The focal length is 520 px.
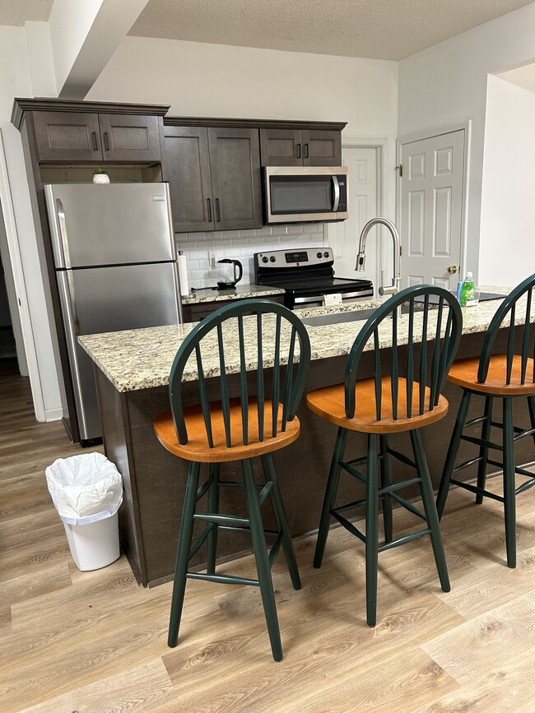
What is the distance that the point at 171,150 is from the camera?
3727 millimetres

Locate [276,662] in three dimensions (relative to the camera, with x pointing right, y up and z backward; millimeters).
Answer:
(29, -934, -1599)

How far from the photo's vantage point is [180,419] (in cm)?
148

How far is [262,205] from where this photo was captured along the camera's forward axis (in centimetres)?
411

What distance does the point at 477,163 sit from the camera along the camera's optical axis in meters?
4.21

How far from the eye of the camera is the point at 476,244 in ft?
14.3

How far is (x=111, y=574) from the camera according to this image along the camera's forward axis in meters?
2.07

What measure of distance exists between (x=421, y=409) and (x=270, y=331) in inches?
29.2

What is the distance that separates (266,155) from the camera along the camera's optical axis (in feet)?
13.2

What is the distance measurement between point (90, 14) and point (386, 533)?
104 inches

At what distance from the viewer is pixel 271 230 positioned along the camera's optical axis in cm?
452

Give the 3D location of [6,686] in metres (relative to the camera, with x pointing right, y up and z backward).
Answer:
(-0.77, -0.98, -1.55)

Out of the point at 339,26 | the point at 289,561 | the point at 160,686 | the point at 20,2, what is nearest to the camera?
the point at 160,686

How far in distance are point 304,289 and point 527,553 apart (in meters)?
2.43

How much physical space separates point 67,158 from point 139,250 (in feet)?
2.30

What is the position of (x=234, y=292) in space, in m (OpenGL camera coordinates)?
(-0.25, 0.49, -3.96)

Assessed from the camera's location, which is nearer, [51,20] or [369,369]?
[369,369]

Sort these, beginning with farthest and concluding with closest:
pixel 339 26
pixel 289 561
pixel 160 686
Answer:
pixel 339 26 > pixel 289 561 > pixel 160 686

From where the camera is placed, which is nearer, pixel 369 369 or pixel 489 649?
pixel 489 649

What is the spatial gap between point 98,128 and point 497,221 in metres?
3.19

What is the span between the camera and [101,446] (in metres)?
3.43

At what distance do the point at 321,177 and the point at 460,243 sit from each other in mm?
1332
